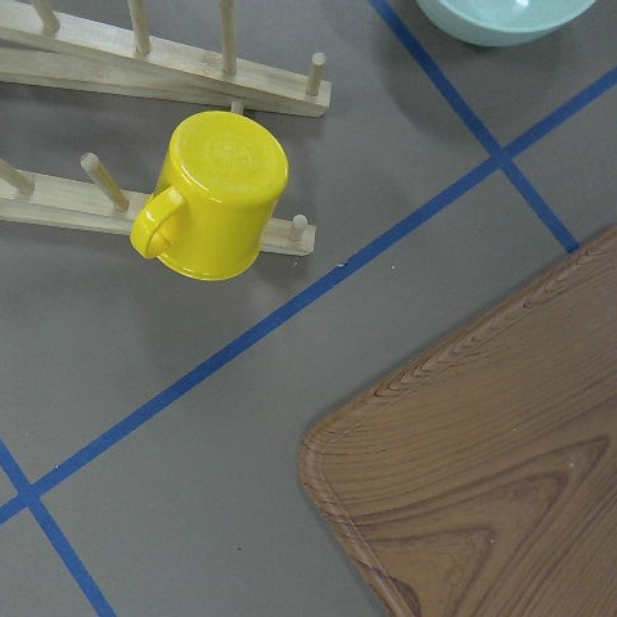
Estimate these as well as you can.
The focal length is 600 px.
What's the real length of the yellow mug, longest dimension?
0.095 m.
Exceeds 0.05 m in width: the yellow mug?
Yep.
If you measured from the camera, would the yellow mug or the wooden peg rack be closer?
The yellow mug.
